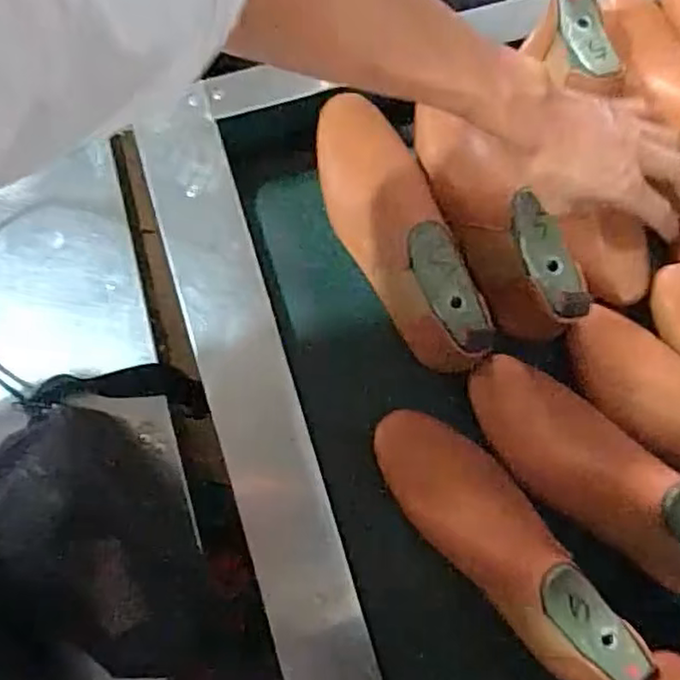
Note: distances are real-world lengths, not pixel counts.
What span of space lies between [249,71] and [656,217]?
0.43m

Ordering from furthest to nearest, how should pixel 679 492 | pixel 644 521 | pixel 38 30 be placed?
pixel 644 521
pixel 679 492
pixel 38 30

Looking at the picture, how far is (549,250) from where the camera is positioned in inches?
21.77

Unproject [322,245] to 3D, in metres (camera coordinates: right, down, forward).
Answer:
(-0.015, -0.094, 0.675)

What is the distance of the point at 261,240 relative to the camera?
0.68m

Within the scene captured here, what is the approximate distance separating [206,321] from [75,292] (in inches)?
5.50

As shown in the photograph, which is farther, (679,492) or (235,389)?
(235,389)

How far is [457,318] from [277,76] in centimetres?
33.4

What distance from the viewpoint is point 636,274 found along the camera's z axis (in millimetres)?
604

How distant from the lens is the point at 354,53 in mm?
413

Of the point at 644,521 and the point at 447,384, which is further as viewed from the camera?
the point at 447,384

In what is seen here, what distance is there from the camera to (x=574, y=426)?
57.6cm

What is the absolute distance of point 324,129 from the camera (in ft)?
2.12

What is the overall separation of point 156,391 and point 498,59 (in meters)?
0.43

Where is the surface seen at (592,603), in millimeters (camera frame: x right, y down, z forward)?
(195, 204, 483)

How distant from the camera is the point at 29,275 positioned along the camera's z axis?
691mm

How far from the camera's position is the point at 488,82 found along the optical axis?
43.0 cm

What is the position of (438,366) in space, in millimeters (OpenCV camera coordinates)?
(96, 27, 623)

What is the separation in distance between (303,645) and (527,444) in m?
0.41

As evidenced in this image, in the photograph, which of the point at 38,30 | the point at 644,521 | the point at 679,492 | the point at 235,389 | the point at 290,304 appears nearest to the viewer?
the point at 38,30

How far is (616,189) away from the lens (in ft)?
1.59

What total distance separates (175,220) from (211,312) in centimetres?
9.8
